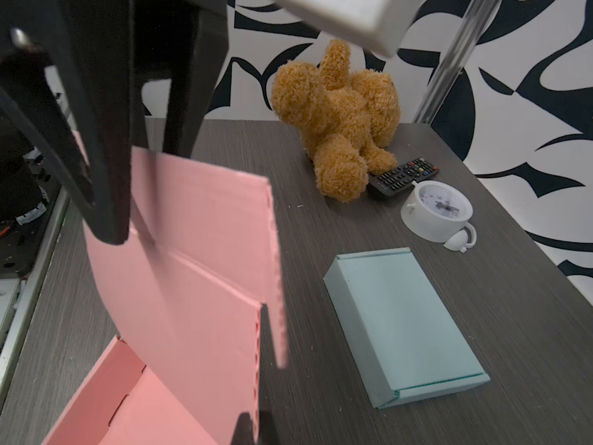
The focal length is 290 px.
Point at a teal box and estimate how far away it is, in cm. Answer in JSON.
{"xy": [415, 359], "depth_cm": 28.3}
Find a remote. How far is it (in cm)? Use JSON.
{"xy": [386, 185], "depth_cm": 48.1}
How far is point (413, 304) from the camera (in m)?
0.32
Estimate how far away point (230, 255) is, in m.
0.10
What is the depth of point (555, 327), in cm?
37.7
